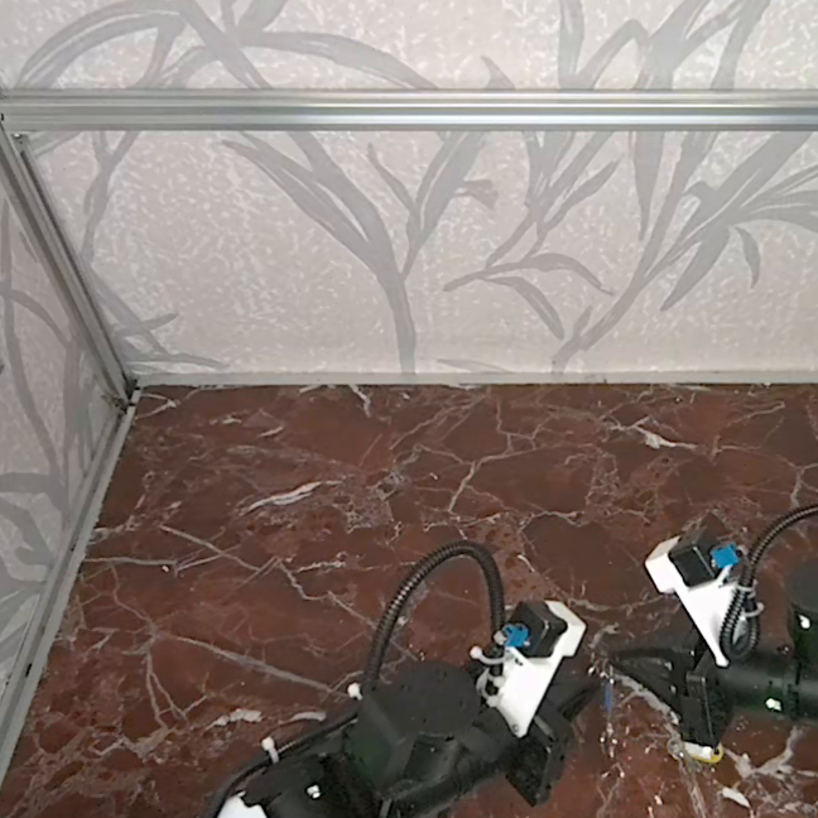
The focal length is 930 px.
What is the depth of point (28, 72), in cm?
94.1
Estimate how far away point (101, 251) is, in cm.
111.4
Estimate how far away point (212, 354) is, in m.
1.244
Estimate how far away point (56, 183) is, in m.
1.036
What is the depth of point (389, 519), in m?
1.096
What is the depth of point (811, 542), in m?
1.078
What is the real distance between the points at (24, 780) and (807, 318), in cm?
104.0
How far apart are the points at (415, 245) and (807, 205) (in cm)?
46.5
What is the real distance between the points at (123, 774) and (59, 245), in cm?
59.6
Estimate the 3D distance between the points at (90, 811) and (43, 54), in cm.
74.6
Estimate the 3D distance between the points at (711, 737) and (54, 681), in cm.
69.7
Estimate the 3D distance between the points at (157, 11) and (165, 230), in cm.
26.1
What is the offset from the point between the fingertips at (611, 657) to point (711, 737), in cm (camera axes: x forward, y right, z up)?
-8.3, 6.3, -4.0
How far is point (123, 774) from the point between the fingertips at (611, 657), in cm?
50.4
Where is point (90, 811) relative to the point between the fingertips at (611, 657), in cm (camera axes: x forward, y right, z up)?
13.7, -48.0, -17.5
